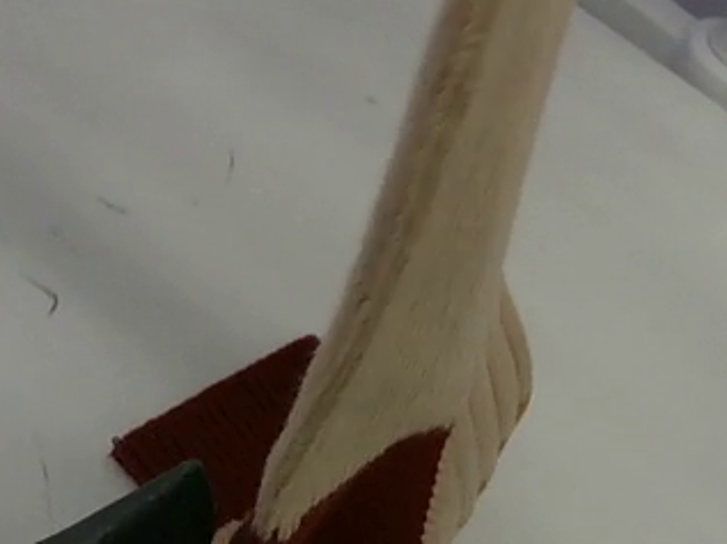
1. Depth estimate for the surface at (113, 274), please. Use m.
Approximately 0.302 m
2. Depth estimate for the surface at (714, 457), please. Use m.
Approximately 0.290 m
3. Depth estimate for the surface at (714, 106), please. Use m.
Approximately 0.423 m
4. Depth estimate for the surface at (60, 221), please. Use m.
Approximately 0.312 m
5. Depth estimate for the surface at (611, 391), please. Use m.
Approximately 0.302 m
